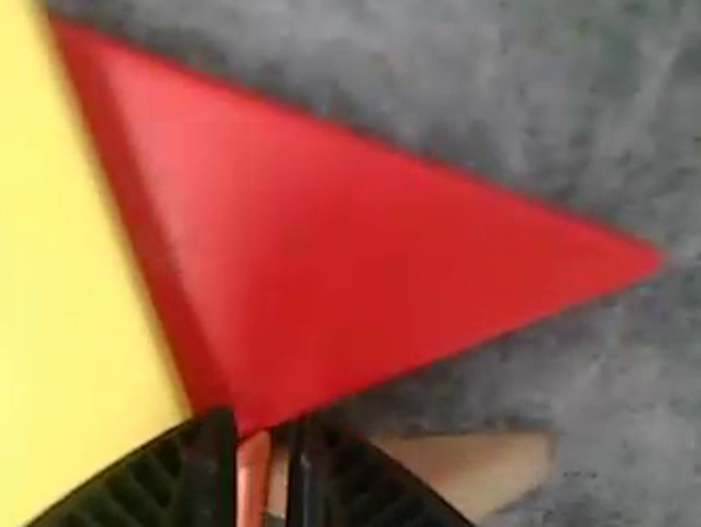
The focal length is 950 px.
For this image, determine the depth of the red triangle at pixel <306, 260>.
12.5 cm
Which object has the greater depth, the spot at pixel <205, 452> or the spot at pixel <601, 207>?
the spot at pixel <601, 207>
Along the viewing direction, how far away is the spot at pixel <222, 20>?
12.1 cm
What's the z-distance of the spot at pixel <443, 424> from the camera?
13.8 cm
Roughly how far is the red triangle at pixel <306, 260> from the spot at pixel <205, 452> in the actual scene?
2.9 cm
If I drew a straight line from the spot at pixel <601, 207> to the spot at pixel <222, 20>, how long would it be?
5.6 cm
Estimate depth: the spot at pixel <146, 338>.
12.1 cm
How distant is the spot at pixel <443, 424> from the spot at pixel <474, 135>?
4.1 cm
